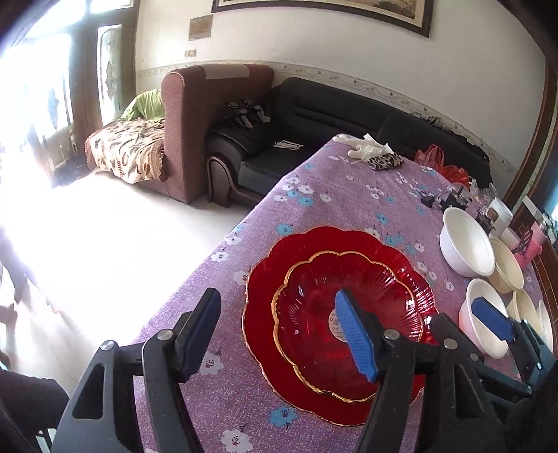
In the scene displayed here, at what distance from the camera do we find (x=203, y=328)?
0.273 ft

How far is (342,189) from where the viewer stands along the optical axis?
373 mm

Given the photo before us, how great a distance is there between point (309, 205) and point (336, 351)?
0.685 feet

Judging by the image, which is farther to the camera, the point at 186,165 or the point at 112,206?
the point at 112,206

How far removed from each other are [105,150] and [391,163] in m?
2.091

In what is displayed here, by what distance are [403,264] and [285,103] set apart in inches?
59.33

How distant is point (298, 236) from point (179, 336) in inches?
6.55

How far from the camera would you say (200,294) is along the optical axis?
0.199m

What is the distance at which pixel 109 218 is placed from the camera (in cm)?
121.3

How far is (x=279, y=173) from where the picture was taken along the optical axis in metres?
1.094

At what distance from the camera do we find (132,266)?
1.013m

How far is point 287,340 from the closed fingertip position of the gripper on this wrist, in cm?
6.3

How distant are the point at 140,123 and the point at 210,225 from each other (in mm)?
1366

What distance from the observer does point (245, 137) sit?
1133 mm

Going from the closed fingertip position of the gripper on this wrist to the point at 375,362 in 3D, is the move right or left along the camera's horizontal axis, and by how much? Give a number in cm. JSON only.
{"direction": "right", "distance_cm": 3.5}

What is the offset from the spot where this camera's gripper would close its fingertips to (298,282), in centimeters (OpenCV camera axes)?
(2.0, 1.2, 7.7)

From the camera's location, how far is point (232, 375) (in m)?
0.151

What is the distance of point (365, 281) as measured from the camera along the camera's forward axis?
0.752 feet

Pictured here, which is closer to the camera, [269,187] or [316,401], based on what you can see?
[316,401]

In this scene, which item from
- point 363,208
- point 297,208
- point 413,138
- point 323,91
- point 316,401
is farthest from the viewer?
point 323,91

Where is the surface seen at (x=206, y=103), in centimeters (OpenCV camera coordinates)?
(-40.4, -73.8, 99.4)

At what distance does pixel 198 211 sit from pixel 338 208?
1234mm

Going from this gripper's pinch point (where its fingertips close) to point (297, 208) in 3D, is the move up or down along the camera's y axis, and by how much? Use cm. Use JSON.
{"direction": "up", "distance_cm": 7.2}

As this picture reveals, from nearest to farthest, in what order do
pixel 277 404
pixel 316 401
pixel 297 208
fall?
1. pixel 316 401
2. pixel 277 404
3. pixel 297 208

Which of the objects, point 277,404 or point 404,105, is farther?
point 404,105

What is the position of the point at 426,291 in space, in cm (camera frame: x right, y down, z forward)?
(16.7, 6.4, 19.4)

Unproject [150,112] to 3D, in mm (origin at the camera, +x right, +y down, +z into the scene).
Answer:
(-1307, -1252, 1637)
